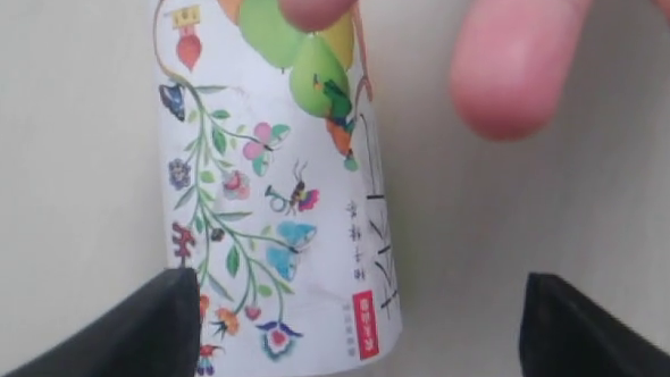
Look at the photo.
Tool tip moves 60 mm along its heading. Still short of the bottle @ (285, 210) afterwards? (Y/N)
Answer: N
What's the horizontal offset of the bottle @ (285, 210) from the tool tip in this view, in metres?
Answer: 0.021 m to the left
